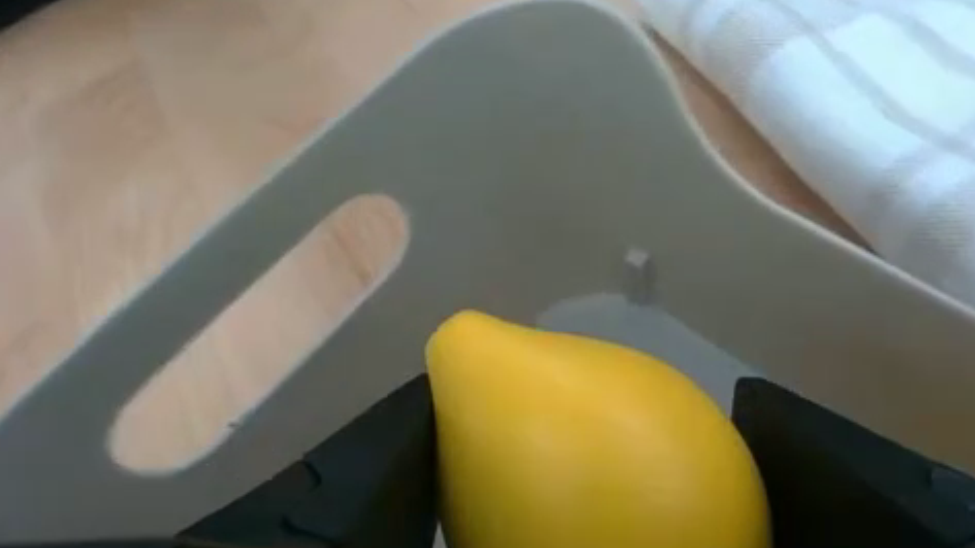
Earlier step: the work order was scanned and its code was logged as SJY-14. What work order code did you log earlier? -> SJY-14
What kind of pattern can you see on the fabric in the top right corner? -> It has pale grey stripes on white.
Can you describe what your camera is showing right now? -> My black gripper fingers are around a yellow, lemon-shaped object over a grey container with a slotted handle, on a light wooden surface with a pale cloth nearby.
How far are the fingers' ends from the slotted handle at column 258, row 332, in centimeters? -> approximately 10 cm
Tell me the distance from the camera to the yellow lemon at column 586, row 476. Measure in centimeters. -> approximately 8 cm
